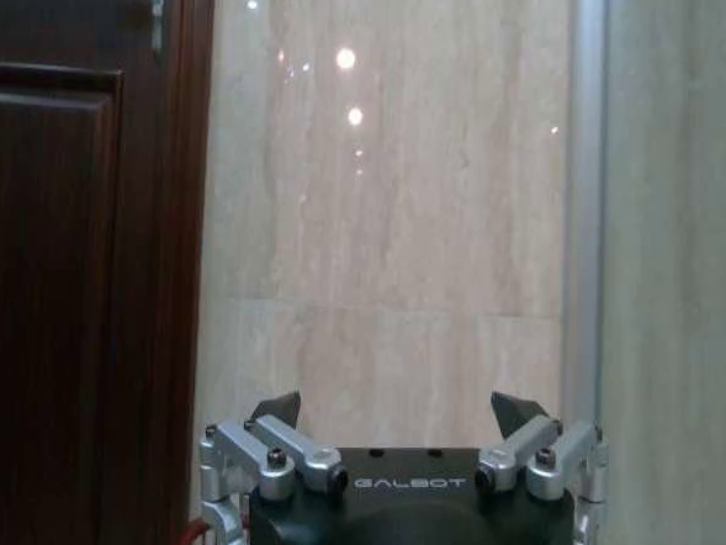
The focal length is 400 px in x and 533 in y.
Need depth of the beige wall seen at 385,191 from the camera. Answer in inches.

Approximately 21.0 in

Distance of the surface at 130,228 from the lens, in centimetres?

Approximately 63.9 cm

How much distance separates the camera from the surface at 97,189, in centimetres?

Approximately 64.5 cm

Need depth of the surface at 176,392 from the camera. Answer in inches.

Approximately 20.3 in

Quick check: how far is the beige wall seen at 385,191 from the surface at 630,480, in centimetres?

Approximately 42.1 cm

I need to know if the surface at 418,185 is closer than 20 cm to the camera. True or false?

False

